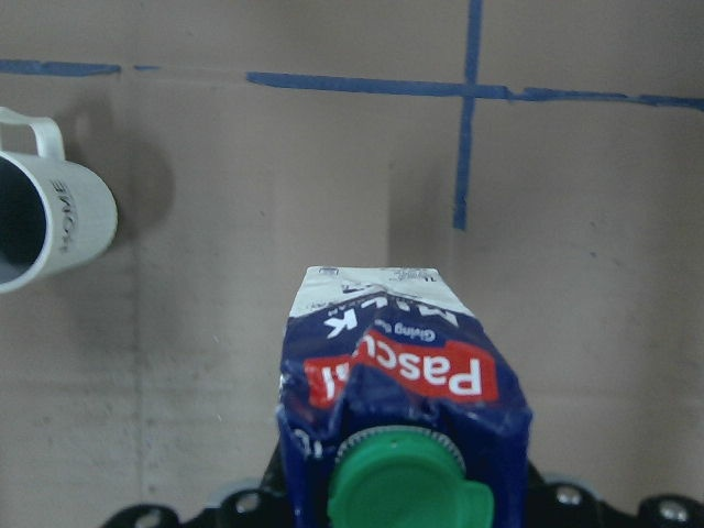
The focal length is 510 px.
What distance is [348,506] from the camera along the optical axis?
0.103 metres

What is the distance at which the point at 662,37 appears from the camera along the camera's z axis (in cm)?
38.1

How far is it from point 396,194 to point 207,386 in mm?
215

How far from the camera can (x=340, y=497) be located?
10.3 centimetres

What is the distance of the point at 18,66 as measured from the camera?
367mm

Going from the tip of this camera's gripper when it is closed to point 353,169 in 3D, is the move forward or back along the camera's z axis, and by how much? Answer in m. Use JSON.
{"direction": "forward", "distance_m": 0.227}

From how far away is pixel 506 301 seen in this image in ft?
1.335

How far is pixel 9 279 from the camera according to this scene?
1.009 feet

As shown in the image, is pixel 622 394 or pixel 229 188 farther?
pixel 622 394

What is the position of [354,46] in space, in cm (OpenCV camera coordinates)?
(-0.3, -15.7, 37.4)

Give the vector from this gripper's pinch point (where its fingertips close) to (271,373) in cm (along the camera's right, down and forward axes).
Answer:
(-8.1, 3.1, 24.9)

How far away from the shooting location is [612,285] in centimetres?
40.8

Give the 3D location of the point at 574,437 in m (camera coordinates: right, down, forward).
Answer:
(0.181, 0.148, 0.426)

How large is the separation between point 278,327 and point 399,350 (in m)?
0.289

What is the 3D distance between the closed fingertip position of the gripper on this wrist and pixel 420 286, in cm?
5.7

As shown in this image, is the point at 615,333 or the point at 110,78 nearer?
the point at 110,78

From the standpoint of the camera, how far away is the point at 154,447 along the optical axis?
0.414 m

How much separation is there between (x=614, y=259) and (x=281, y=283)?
26.5 cm

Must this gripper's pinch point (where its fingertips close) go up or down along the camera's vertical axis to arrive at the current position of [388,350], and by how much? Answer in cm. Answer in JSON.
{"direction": "up", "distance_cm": 3.8}

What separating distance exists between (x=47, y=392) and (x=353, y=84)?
0.341 meters

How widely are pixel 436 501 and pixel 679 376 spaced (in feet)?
1.335

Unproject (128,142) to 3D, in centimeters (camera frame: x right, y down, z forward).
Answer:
(-17.2, -8.8, 37.8)

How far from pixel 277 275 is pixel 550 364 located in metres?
0.233

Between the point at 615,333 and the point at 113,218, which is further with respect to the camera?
the point at 615,333

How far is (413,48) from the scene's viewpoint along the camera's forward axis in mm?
375
